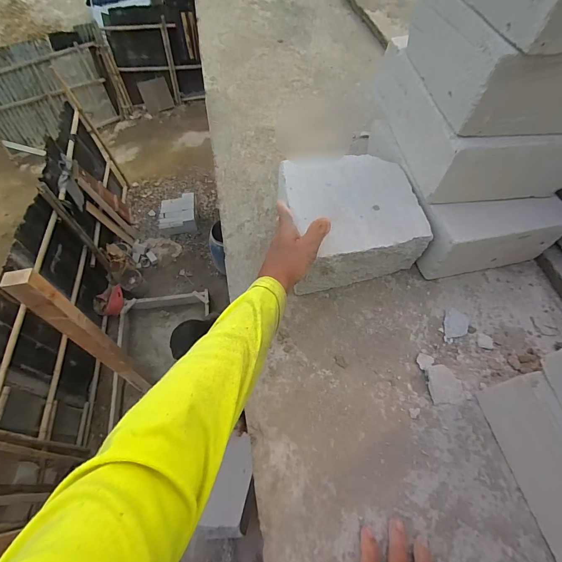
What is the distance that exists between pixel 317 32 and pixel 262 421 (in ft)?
3.69

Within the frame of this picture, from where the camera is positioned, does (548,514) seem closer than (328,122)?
Yes

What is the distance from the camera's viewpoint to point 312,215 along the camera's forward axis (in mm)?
494

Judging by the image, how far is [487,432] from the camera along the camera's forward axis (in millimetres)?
441

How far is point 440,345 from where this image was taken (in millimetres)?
500

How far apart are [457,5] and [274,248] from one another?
37.9cm

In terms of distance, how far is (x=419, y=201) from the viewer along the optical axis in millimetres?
516

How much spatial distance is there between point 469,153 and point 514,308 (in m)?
0.26

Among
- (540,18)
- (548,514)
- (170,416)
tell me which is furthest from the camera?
(548,514)

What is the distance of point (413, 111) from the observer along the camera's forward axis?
20.63 inches

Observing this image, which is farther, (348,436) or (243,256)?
(243,256)

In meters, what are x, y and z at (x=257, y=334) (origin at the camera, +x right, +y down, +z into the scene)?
(-0.024, 0.054, 0.338)

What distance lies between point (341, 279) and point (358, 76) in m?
0.65

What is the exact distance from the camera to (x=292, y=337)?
498 mm

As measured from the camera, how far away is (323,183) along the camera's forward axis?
0.53 m

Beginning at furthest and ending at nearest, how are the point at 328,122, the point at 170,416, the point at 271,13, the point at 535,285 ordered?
the point at 271,13 > the point at 328,122 > the point at 535,285 > the point at 170,416

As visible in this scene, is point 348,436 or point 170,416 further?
point 348,436

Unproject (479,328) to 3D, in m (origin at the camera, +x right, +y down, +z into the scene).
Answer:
(0.297, 0.071, 0.513)

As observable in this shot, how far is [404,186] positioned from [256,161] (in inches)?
12.44

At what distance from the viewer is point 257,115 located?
78.6cm

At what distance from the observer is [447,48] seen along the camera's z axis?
0.44 m

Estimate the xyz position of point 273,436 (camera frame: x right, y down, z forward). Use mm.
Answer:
(-11, 197, 427)

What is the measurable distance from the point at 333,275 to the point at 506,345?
27.1 centimetres
